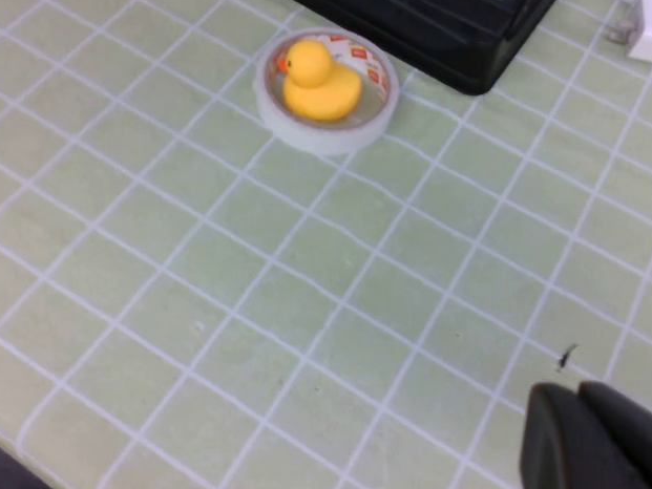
Q: Determine whether the point at (9, 144) is located at a distance greater than 50 cm from the camera.
A: No
Q: Depth to the point at (380, 280), please. (in centimeters)
A: Approximately 36 cm
Q: Which is farther out, the point at (284, 346) or the point at (281, 96)?
A: The point at (281, 96)
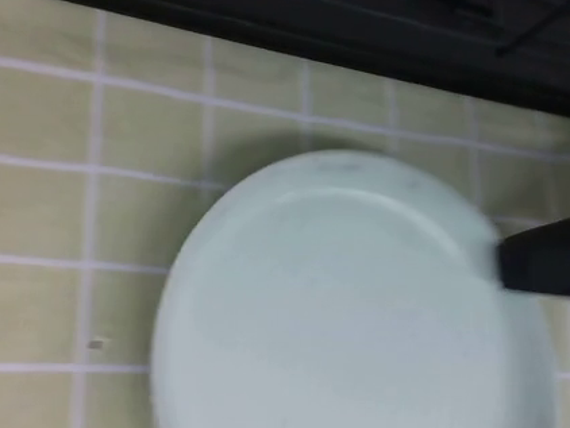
Q: Determine whether the point at (114, 400) is located at a distance greater than 20 cm from the camera.
A: Yes
Q: Depth to the point at (517, 137), please. (in centimeters)
A: Approximately 47 cm
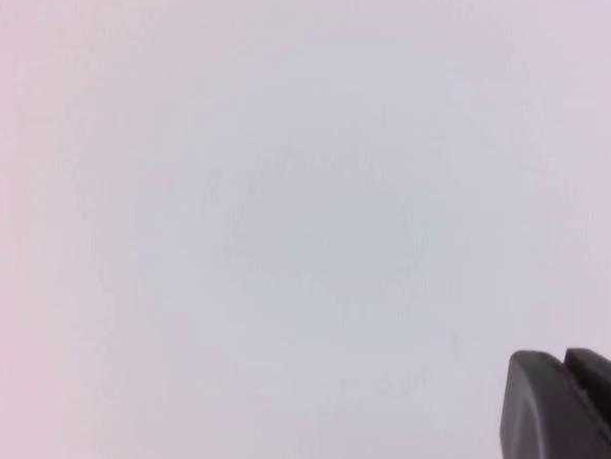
Q: Determine whether the point at (585, 20) is located at a distance greater than 30 cm from the camera.
A: Yes
Q: Depth to the point at (601, 419), please. (in centimeters)
A: Approximately 9 cm
